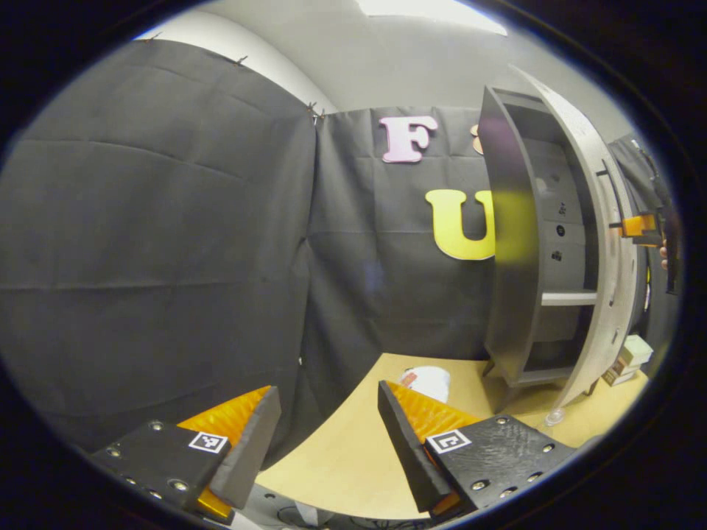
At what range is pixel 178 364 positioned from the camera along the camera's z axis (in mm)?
498

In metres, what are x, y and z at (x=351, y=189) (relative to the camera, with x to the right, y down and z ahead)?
(-0.003, -0.434, 1.136)

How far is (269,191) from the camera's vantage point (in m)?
0.91

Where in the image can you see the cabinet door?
(602,243)

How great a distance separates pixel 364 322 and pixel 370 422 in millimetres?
628

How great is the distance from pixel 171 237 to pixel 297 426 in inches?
49.17

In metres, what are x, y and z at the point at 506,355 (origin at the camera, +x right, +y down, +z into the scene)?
(0.437, 0.282, 0.511)

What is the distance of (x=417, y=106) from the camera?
3.570ft

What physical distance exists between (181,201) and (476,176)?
1.22 meters

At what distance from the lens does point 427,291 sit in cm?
99.8

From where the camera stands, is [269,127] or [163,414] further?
[269,127]

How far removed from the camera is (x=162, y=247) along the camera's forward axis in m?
0.49

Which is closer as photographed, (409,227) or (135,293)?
(135,293)

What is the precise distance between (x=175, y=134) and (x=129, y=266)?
483 mm

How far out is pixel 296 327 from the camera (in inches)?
41.30

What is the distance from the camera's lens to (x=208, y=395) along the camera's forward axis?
570 mm

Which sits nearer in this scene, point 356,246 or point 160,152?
point 160,152

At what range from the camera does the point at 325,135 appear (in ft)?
3.98
